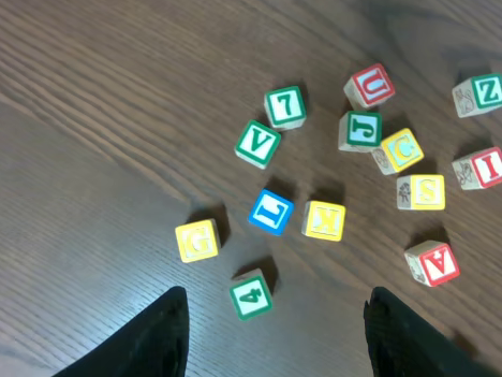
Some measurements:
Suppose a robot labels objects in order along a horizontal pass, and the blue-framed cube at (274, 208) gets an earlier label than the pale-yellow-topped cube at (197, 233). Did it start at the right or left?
right

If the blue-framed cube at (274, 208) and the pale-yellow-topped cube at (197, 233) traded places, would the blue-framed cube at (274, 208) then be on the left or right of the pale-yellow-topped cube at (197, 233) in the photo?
left

